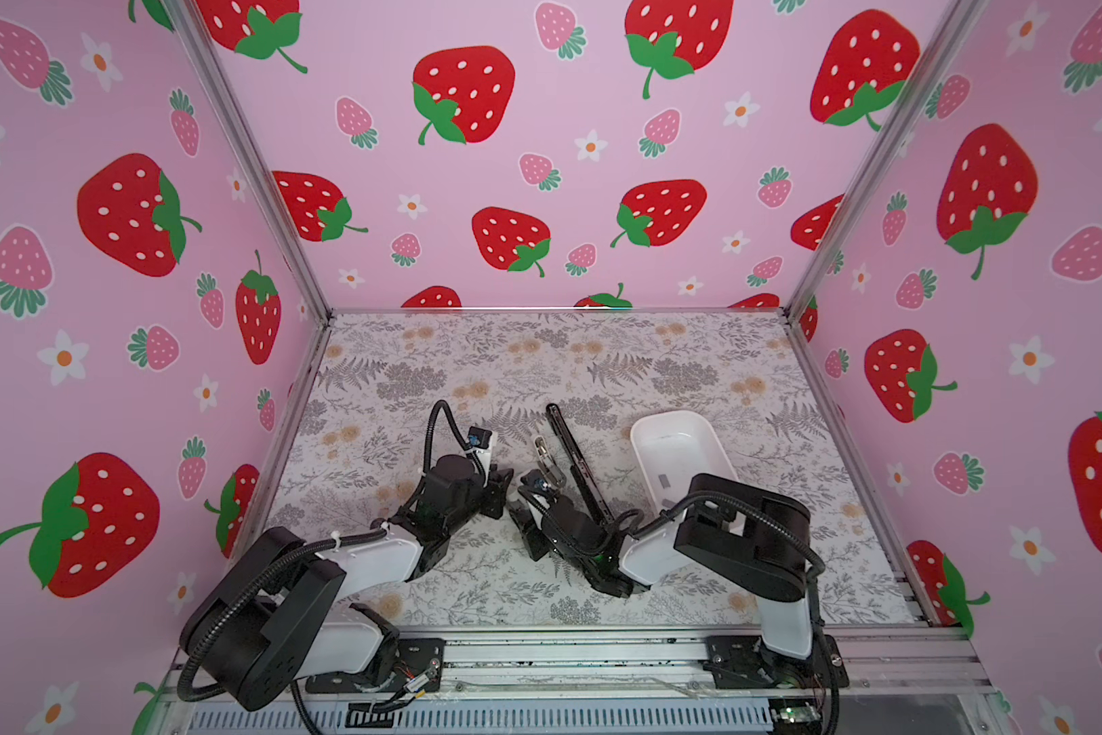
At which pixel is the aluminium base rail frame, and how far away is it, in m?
(649, 675), 0.747 m
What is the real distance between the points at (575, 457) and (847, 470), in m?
0.54
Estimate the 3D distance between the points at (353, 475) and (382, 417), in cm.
13.7
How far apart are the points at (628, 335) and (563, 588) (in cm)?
59.7
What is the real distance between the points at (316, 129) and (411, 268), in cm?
35.2
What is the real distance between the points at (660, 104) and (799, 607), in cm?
81.7
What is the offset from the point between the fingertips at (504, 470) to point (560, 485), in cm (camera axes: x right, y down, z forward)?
10.5, 3.9, 4.2
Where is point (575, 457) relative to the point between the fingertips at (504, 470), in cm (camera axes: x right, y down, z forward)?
13.5, -1.2, 5.8
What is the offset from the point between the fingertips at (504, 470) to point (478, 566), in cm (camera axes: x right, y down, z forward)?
-4.1, 15.5, -5.0
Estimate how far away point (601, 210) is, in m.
1.07
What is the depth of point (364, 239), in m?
1.11
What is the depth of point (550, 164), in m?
0.99
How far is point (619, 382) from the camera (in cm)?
110.3
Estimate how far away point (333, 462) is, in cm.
98.3
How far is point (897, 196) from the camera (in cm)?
92.5
